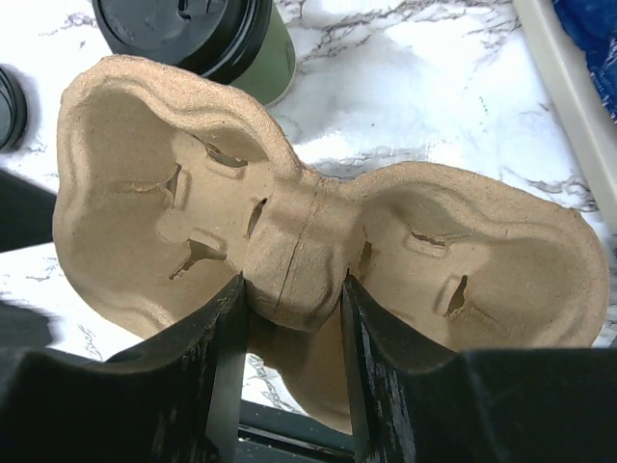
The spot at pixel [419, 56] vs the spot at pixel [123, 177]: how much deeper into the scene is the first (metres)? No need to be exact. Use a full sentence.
With the spot at pixel [123, 177] set to zero depth, the spot at pixel [419, 56] sits at 0.10 metres.
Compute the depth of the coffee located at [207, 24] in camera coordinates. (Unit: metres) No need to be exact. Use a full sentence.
The z-distance from the camera to the coffee located at [207, 24] is 0.17 metres.
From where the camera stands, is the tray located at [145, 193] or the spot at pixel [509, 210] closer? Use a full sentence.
Of the tray located at [145, 193] and the spot at pixel [509, 210], the camera is closer to the spot at pixel [509, 210].
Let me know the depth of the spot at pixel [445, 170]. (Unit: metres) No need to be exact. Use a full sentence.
The camera sees the spot at pixel [445, 170] at a depth of 0.11 metres.
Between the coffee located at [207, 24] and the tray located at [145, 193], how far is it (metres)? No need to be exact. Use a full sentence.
The estimated distance from the coffee located at [207, 24] to the tray located at [145, 193] is 0.08 metres.
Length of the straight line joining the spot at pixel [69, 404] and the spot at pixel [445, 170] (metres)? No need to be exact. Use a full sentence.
The distance of the spot at pixel [69, 404] from the spot at pixel [445, 170] is about 0.11 metres.
